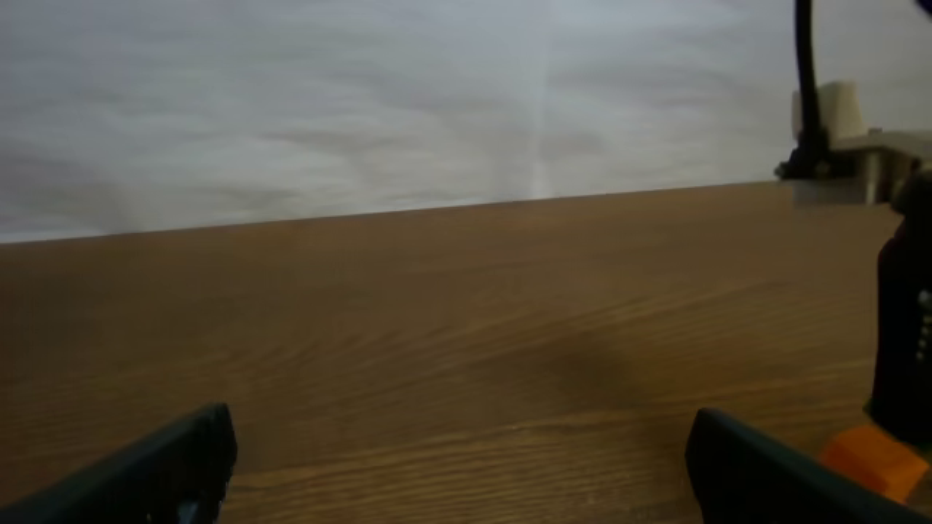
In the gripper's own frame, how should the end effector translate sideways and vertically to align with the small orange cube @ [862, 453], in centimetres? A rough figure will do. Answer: right by 19 centimetres and down by 11 centimetres
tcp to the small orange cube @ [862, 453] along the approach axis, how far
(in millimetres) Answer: 101 millimetres
